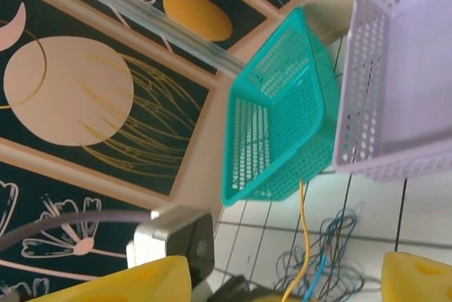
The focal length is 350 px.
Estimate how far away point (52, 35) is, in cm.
75.9
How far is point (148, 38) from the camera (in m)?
0.88
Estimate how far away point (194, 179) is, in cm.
89.7
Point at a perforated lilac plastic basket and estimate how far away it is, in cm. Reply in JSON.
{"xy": [450, 82], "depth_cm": 44.4}
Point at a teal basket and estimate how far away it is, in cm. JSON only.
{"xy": [284, 97], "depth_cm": 80.4}
